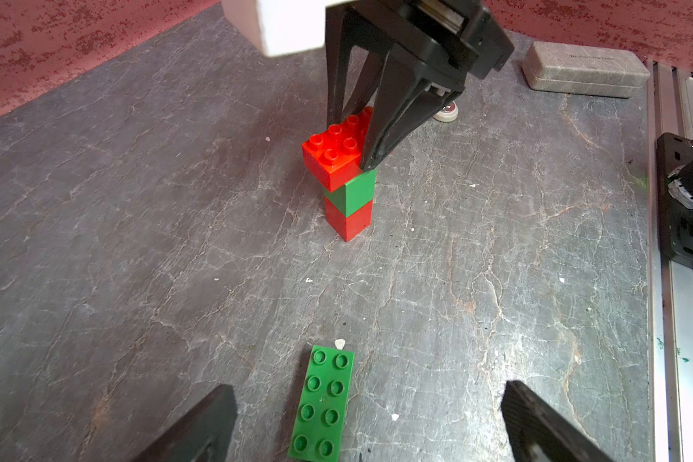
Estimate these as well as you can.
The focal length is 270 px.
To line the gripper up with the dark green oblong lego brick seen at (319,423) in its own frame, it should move 0.03 meters left and 0.09 meters down.
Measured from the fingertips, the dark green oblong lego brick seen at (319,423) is 0.11 meters away.
